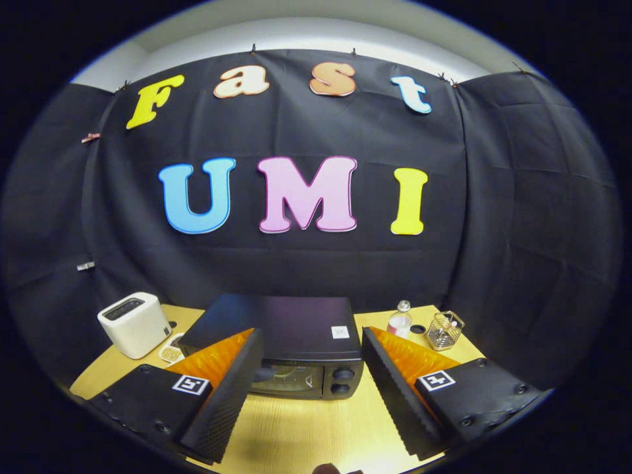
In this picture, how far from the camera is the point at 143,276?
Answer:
The depth is 78.2 cm.
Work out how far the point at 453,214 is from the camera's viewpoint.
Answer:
It's roughly 88.7 cm from the lens.
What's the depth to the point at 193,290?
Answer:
Looks like 81.8 cm.
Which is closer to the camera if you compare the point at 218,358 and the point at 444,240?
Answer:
The point at 218,358 is in front.
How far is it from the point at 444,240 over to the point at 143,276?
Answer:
My estimate is 146.5 cm.
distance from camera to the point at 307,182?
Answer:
The point at 307,182 sits about 79.5 cm away.
